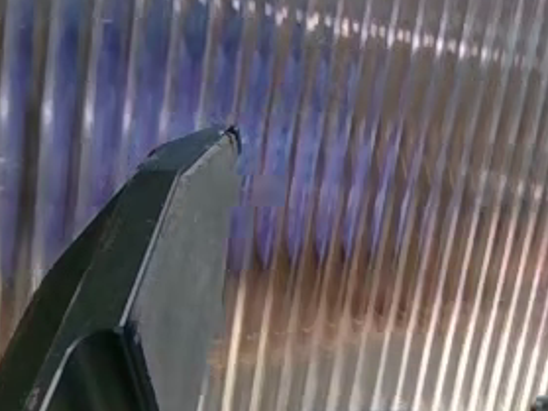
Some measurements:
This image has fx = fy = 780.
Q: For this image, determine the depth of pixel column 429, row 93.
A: 0.224 metres
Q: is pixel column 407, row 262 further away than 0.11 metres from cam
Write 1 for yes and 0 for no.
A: 1
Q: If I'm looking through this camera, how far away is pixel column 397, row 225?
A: 0.236 metres
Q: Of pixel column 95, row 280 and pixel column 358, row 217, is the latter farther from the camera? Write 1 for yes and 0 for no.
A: 1
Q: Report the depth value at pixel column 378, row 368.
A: 0.252 metres
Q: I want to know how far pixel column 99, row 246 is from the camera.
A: 0.082 metres
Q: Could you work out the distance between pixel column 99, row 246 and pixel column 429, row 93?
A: 0.159 metres
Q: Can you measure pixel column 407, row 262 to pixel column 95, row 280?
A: 0.174 metres
